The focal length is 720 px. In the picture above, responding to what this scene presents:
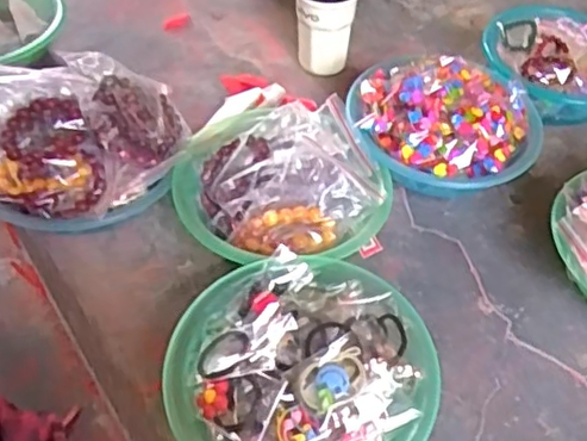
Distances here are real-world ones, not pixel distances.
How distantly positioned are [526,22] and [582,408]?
1.798 ft

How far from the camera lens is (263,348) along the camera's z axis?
65.0 cm

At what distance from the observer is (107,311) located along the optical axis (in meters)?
0.784

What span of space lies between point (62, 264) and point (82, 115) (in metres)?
0.170

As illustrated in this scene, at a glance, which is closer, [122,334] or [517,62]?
[122,334]

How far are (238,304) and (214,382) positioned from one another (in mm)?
85

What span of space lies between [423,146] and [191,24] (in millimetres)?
477

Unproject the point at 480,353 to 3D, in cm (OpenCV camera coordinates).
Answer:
(19.3, 13.7, 74.3)

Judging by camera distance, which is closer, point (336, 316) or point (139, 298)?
point (336, 316)

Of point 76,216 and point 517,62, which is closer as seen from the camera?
point 76,216

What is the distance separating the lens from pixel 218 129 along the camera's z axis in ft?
2.901

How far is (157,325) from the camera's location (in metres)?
0.749

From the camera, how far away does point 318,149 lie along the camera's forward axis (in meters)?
0.811

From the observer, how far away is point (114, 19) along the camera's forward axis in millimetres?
1150

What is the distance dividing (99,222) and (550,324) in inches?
19.55

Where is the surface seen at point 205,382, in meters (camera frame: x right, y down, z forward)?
(-0.077, 0.142, 0.651)

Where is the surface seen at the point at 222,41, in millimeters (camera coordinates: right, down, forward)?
(-110, -278, 1110)

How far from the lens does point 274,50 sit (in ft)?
3.555

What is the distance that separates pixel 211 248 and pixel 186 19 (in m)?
0.469

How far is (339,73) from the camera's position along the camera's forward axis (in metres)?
1.034

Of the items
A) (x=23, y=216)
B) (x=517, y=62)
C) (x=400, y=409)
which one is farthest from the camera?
(x=517, y=62)

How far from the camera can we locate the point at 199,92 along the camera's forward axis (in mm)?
1022

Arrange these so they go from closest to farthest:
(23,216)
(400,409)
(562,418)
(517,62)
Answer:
1. (400,409)
2. (562,418)
3. (23,216)
4. (517,62)
